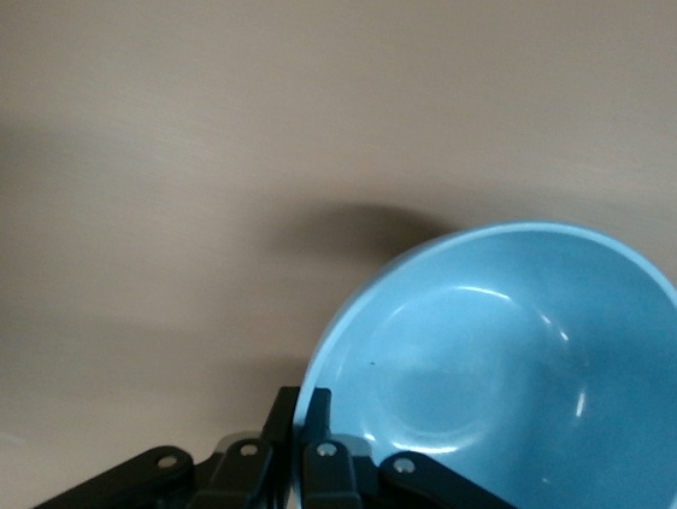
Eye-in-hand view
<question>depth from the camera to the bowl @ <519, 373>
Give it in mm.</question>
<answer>186 mm.</answer>
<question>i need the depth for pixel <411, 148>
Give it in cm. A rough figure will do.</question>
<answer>18 cm.</answer>
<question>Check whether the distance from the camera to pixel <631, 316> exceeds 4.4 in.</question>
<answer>Yes.</answer>
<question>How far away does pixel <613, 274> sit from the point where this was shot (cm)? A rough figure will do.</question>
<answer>15 cm.</answer>
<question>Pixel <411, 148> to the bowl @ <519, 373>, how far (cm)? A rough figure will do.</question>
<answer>10 cm.</answer>
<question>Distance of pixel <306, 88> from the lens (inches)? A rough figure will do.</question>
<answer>7 in.</answer>
